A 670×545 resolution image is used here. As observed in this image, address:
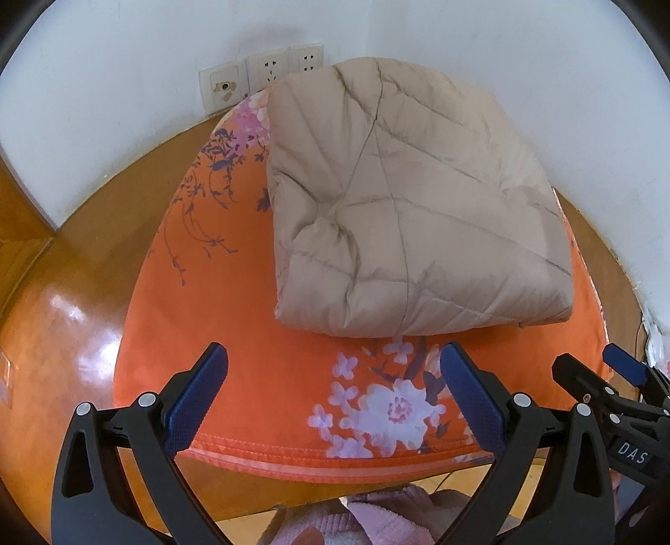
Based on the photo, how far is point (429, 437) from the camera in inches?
6.74

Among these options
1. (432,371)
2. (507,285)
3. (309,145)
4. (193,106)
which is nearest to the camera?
(507,285)

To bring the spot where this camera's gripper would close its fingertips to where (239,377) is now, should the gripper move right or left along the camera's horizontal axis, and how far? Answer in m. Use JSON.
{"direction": "left", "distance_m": 0.072}

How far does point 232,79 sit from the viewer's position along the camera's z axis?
30.2 centimetres

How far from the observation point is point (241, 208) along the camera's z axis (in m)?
0.242

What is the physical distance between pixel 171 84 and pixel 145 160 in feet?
0.423

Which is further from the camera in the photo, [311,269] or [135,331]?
[135,331]

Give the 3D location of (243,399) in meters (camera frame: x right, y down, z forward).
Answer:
(-0.069, 0.095, 0.173)

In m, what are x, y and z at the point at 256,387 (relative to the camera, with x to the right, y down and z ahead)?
(-0.059, 0.085, 0.178)

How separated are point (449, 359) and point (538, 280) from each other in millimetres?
95

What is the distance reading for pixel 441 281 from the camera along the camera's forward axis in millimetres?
135

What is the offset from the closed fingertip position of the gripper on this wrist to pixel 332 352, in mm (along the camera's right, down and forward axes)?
(-1, 25, 65)

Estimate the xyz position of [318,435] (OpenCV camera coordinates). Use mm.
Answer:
(-12, 120, 169)

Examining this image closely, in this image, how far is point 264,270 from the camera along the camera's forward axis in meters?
0.218

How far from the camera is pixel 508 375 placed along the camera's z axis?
0.200 m

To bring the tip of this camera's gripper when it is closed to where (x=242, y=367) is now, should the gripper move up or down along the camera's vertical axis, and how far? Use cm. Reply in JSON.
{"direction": "down", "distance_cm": 3.6}

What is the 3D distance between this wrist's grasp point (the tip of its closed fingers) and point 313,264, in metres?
0.043

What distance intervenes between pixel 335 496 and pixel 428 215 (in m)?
0.217

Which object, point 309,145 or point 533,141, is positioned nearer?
point 309,145

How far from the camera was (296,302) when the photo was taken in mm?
142

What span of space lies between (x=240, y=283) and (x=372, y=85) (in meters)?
0.196

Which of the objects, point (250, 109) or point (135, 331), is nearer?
point (135, 331)

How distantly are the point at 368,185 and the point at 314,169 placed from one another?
0.038 meters

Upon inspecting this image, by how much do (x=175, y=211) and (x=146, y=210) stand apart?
0.246 feet

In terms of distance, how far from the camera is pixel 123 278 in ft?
0.704

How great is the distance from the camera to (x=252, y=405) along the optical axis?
17.3 centimetres

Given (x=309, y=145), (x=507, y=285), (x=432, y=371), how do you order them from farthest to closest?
1. (x=432, y=371)
2. (x=309, y=145)
3. (x=507, y=285)
